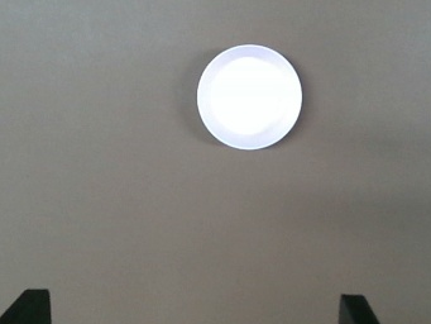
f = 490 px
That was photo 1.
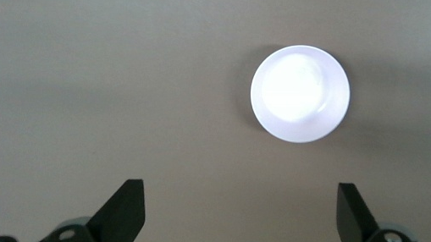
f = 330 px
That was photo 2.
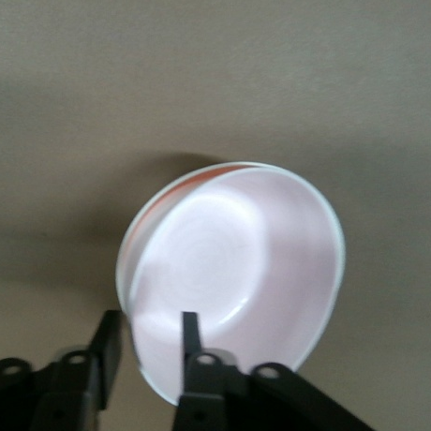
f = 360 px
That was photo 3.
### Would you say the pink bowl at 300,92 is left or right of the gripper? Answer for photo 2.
Right.

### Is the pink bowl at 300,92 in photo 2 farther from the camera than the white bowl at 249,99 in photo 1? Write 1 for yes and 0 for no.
0

